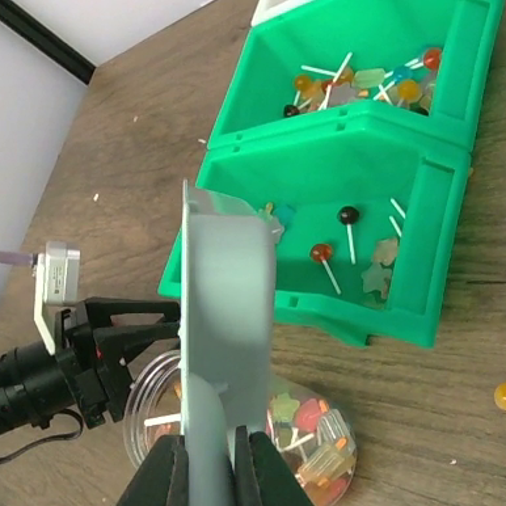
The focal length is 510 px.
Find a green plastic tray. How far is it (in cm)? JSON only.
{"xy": [405, 8], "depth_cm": 35.3}
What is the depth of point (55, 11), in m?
0.84
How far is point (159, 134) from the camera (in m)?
0.64
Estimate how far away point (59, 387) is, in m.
0.36
